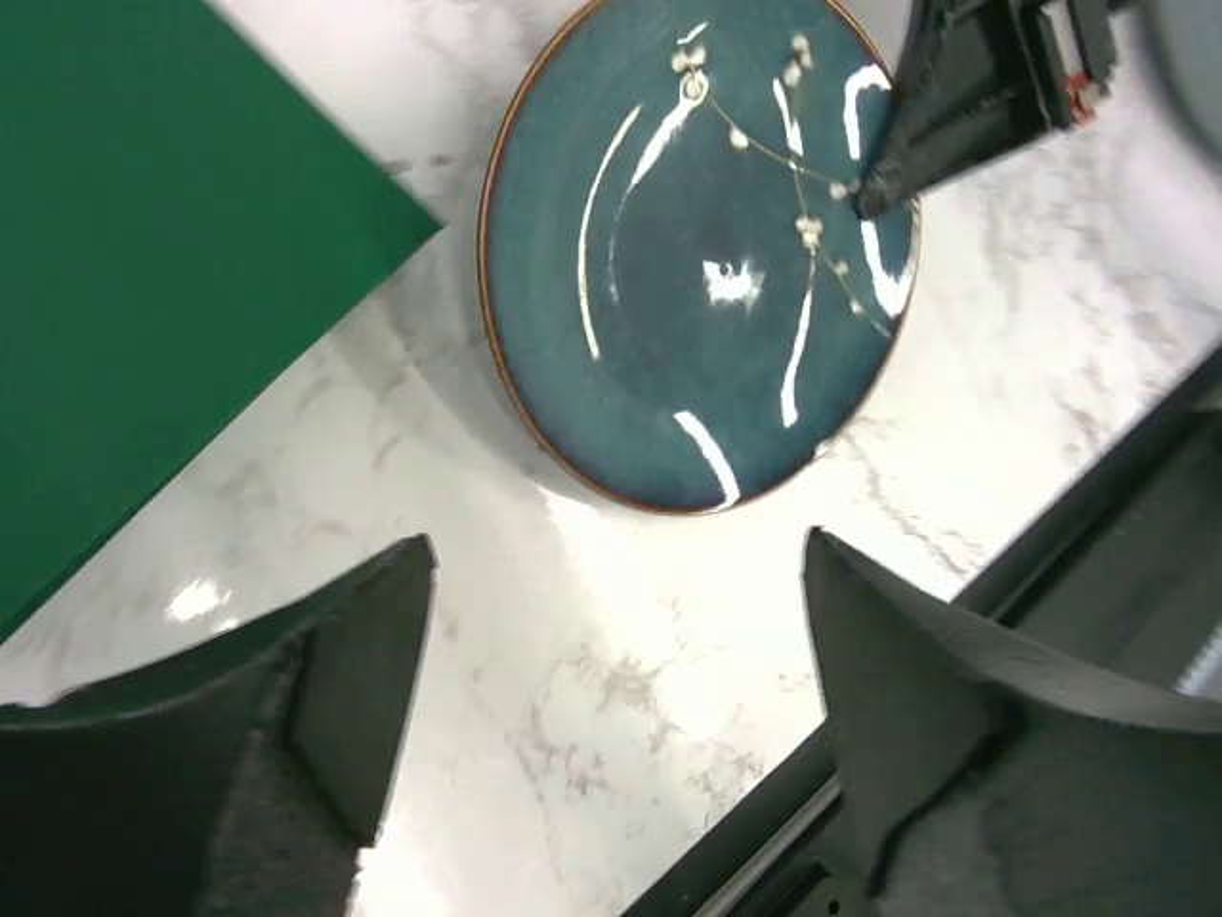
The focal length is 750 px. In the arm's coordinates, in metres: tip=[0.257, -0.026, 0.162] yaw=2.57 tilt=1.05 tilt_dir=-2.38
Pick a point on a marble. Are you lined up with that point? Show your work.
Marble: pixel (617, 679)
Going straight down, the gripper lands at: (465, 556)
Gap right in the image ≈ 0.065 m
Gap up in the image ≈ -0.052 m
Image right, in the arm's axes = (cos(yaw), sin(yaw)) = (cos(2.57), sin(2.57)) = (-0.841, 0.541)
Image up, in the arm's axes = (-sin(yaw), cos(yaw)) = (-0.541, -0.841)
Move = gap right * image right + gap up * image up = 0.065 * (-0.841, 0.541) + (-0.052) * (-0.541, -0.841) = (-0.027, 0.079) m
Goal = tip + move = (0.257, -0.026) + (-0.027, 0.079) = (0.230, 0.053) m
Distance to move = sqrt((-0.027)^2 + 0.079^2) = 0.083 m
Lined up (within 0.02 m)? 0.083 >= 0.02, so no
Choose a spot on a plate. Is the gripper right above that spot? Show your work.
Plate: pixel (694, 300)
Going straight down, the gripper lands at: (465, 556)
Gap right in the image ≈ 0.091 m
Gap up in the image ≈ 0.108 m
Image right, in the arm's axes = (cos(yaw), sin(yaw)) = (cos(2.57), sin(2.57)) = (-0.841, 0.541)
Image up, in the arm's axes = (-sin(yaw), cos(yaw)) = (-0.541, -0.841)
Move = gap right * image right + gap up * image up = 0.091 * (-0.841, 0.541) + 0.108 * (-0.541, -0.841) = (-0.135, -0.042) m
Goal = tip + move = (0.257, -0.026) + (-0.135, -0.042) = (0.122, -0.068) m
Distance to move = sqrt((-0.135)^2 + (-0.042)^2) = 0.141 m
Lined up (within 0.02 m)? 0.141 >= 0.02, so no
